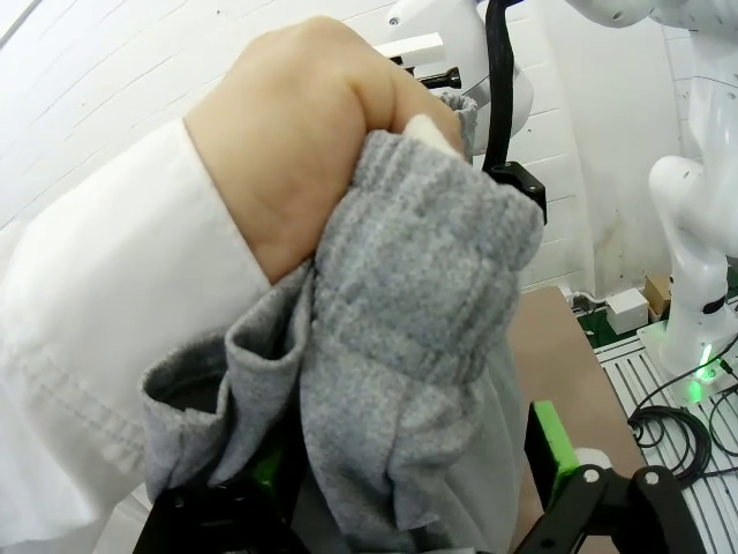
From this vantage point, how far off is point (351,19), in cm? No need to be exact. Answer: 141 centimeters.
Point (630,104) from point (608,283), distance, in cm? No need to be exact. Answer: 83 centimeters.
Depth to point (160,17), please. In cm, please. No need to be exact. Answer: 136 centimeters.
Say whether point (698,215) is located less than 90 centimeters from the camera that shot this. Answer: Yes.
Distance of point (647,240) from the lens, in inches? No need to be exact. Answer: 64 inches.
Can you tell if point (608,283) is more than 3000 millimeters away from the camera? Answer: No.
